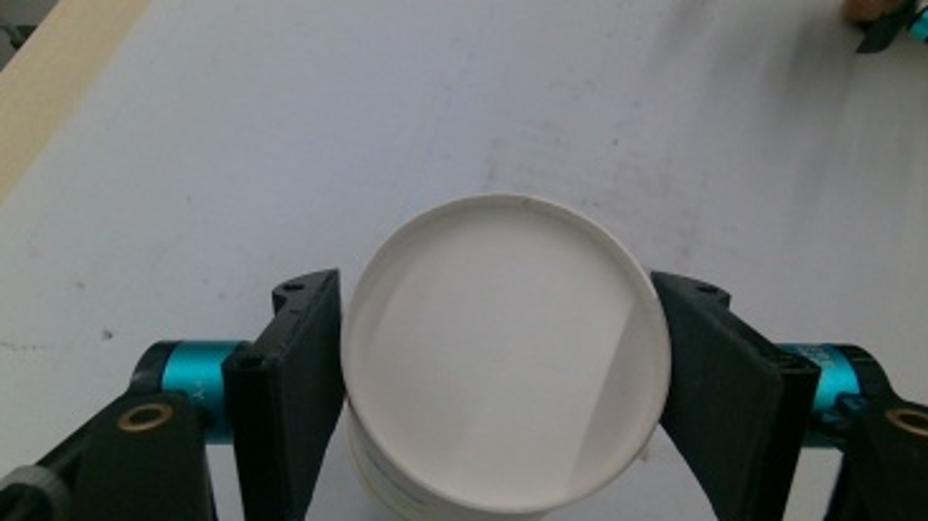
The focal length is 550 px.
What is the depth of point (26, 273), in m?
0.286
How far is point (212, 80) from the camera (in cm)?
33.2
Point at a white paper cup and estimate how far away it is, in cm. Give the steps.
Pixel: (507, 336)
Endpoints: (344, 368), (667, 368)
Size in pixels = 667 - 344 = 323 px
Physical size ~ 5.2 cm
Depth = focal length * physical size / size in pixels = 550 * 5.2 / 323 = 8.9 cm
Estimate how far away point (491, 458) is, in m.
0.083
